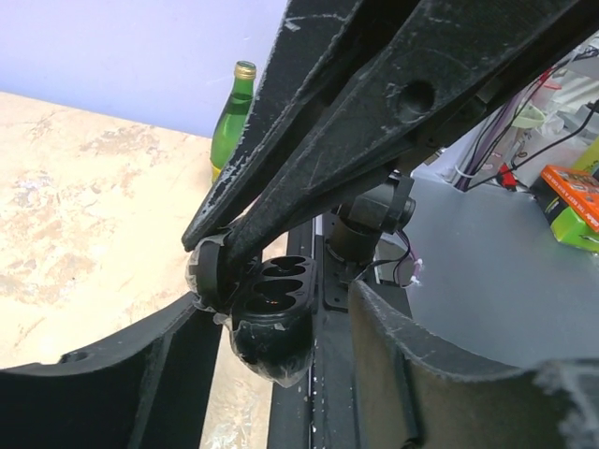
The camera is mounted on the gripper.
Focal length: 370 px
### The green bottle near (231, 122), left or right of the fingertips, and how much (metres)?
left 0.090 m

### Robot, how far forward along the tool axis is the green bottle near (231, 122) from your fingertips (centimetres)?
35.6 cm

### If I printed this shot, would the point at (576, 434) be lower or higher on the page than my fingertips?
lower

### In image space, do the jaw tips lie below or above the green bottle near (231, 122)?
below

